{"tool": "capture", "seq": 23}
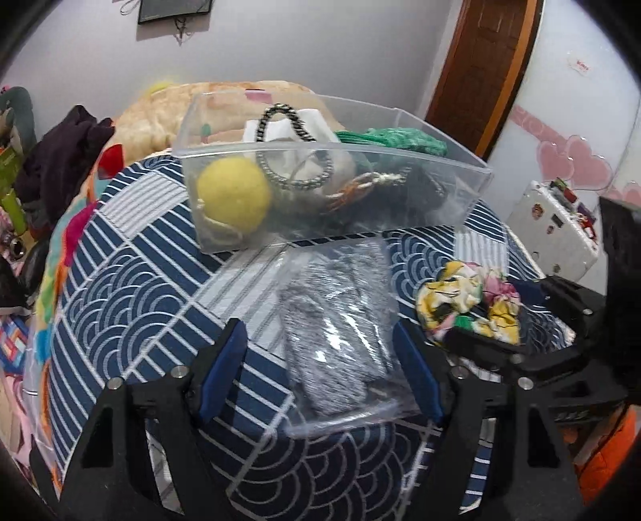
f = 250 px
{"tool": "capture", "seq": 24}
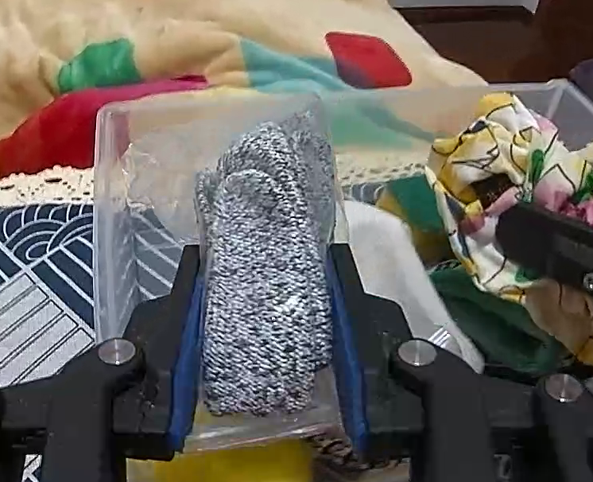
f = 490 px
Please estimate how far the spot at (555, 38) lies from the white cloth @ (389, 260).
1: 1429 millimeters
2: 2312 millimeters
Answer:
2
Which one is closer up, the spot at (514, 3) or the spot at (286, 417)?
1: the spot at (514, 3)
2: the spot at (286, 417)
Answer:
2
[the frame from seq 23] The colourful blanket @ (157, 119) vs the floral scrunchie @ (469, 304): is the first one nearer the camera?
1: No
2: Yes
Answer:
1
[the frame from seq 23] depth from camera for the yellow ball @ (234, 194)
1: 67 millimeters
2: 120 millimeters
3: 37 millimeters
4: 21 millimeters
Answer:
2
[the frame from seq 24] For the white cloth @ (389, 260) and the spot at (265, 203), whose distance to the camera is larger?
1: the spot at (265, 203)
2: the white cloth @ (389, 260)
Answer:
2
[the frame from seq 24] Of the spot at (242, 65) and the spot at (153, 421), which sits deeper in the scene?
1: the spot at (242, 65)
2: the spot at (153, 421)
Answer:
1
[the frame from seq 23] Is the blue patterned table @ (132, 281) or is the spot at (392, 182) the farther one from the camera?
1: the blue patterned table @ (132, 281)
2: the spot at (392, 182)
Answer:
2
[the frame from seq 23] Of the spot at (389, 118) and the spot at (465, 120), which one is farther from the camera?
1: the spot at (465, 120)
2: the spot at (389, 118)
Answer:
1
